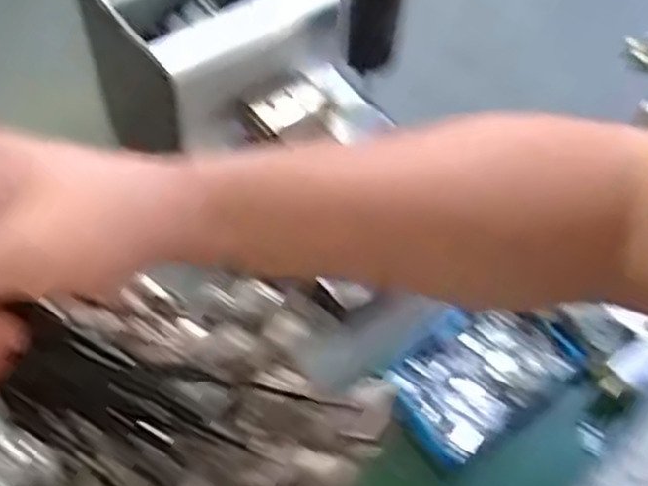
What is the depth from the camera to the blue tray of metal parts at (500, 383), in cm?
49.0
